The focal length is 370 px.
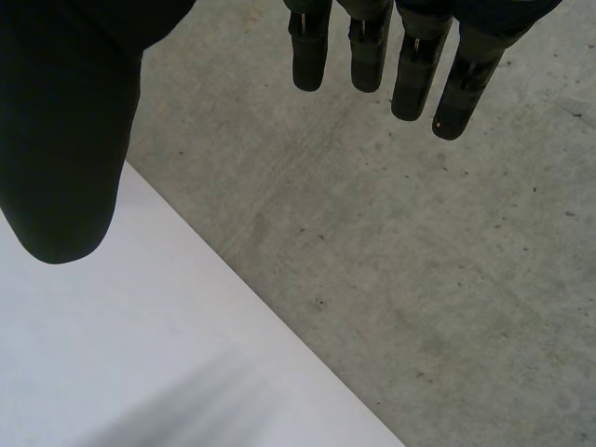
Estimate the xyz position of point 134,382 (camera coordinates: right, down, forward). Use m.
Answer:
(-0.156, 0.158, 0.354)

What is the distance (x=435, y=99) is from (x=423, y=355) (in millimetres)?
425

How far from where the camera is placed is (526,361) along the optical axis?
21.82 inches

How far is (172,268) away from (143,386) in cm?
23.4

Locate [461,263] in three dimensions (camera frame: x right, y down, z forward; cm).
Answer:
(26.8, 6.8, 58.7)

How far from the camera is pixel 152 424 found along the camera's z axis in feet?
1.09

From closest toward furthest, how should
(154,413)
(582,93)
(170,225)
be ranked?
(154,413) → (582,93) → (170,225)

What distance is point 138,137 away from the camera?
0.81m

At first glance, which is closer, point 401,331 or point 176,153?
point 401,331

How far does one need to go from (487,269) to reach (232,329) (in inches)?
15.99

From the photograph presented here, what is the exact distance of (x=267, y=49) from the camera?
0.71 metres

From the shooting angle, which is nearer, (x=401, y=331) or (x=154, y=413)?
(x=154, y=413)

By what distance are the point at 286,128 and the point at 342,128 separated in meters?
0.11

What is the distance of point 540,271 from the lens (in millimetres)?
550

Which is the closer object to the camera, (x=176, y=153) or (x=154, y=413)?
(x=154, y=413)

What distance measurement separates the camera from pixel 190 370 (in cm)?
41.8

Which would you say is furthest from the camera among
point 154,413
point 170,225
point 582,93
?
point 170,225

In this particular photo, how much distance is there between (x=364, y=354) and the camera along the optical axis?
0.64 m

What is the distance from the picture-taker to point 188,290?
55.2 centimetres

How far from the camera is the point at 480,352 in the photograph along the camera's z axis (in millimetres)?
576

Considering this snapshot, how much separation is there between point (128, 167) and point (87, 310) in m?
0.48

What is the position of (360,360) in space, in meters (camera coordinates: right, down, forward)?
(0.115, 0.245, 0.638)

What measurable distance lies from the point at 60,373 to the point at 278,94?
0.56m
